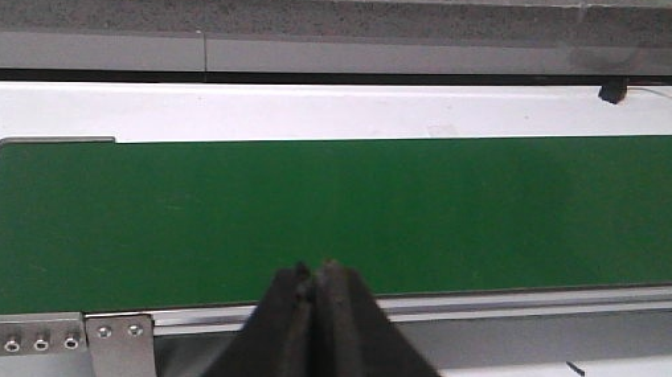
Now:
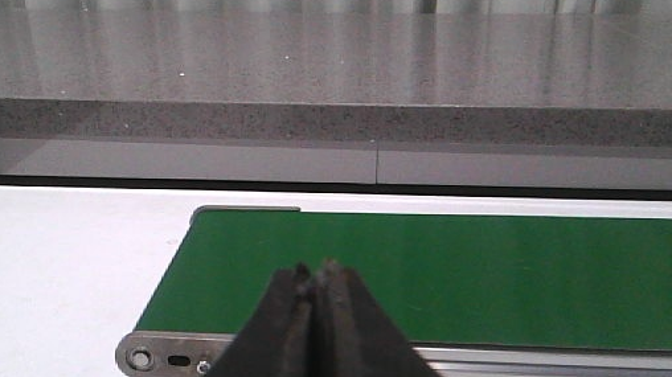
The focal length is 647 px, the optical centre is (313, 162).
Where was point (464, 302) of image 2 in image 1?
[271, 250]
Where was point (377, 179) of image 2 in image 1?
[206, 68]
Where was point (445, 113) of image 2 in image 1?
[272, 4]
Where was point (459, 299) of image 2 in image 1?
[266, 248]
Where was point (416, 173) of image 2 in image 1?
[245, 63]
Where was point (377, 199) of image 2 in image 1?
[206, 90]
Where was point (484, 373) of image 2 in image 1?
hidden
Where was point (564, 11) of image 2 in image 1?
out of view
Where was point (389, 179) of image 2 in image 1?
[218, 68]
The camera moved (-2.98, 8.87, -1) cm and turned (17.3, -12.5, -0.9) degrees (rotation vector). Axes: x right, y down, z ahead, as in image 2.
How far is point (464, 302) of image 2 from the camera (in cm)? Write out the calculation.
In image 1: (271, 250)
Lens distortion: small
Without the rotation = (271, 250) rotated by (-17.3, 12.5, 0.9) degrees = (414, 468)
Parallax in y = 468 - 302 = 166 px
Pixels from centre = 468 - 162 = 306 px
Depth = (focal length × move down - pixels from centre × move ahead) / parallax = (647 × 8.87 - 306 × (-1)) / 166 = (5738.89 - (-306)) / 166 = 6044.89 / 166 = 36.4 cm
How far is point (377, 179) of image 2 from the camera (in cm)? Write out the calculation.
In image 1: (206, 68)
Lens distortion: small
Without the rotation = (206, 68) rotated by (-17.3, 12.5, 0.9) degrees = (349, 265)
Parallax in y = 265 - 179 = 86 px
Pixels from centre = 265 - 162 = 103 px
Depth = (focal length × move down - pixels from centre × move ahead) / parallax = (647 × 8.87 - 103 × (-1)) / 86 = (5738.89 - (-103)) / 86 = 5841.89 / 86 = 67.9 cm
